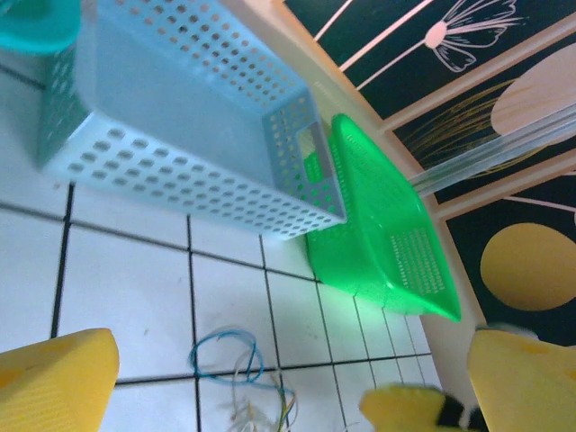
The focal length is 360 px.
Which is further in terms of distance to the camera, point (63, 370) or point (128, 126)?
point (128, 126)

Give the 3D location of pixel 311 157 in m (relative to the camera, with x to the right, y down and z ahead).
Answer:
(0.033, -0.078, 0.457)

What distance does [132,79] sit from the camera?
1.073 ft

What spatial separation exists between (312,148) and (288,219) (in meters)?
0.136

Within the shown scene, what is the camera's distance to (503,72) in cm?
60.0

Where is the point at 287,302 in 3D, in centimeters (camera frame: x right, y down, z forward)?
(0.1, 9.3, 38.9)

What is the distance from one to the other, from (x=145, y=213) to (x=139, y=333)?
9.3 cm

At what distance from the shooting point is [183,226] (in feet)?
1.020

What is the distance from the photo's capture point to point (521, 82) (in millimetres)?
627

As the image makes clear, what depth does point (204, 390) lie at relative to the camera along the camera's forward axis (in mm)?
263

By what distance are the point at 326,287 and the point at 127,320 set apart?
0.285m

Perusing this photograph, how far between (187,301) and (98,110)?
0.523 feet

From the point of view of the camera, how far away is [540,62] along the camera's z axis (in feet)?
1.941

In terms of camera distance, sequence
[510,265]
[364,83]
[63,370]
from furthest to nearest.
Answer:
[510,265], [364,83], [63,370]

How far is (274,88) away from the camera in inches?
18.15

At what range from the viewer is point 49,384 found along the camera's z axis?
6.9 cm

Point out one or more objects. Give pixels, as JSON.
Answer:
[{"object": "cables", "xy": [238, 378]}]

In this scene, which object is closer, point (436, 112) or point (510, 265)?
point (436, 112)
